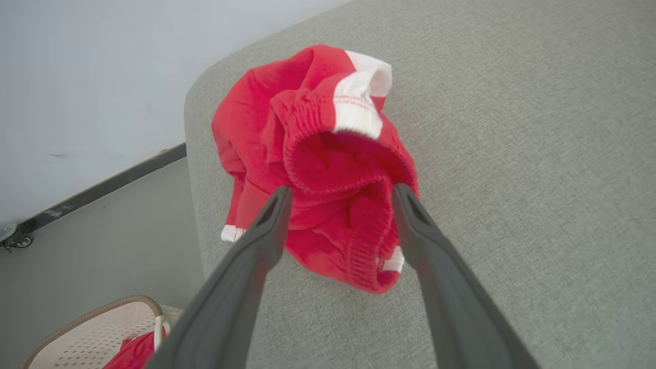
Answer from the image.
In the comparison between point column 259, row 56 and the seat at column 512, row 153, the closer to the camera is the seat at column 512, row 153.
Between point column 127, row 49 and point column 492, row 146, the lens is nearest to point column 492, row 146.
From the look of it, point column 579, row 254 is 0.161 m from the camera.
The distance from the camera to point column 46, row 285 is 0.658 m.
In camera coordinates, point column 260, row 328 has a depth of 0.183 m.
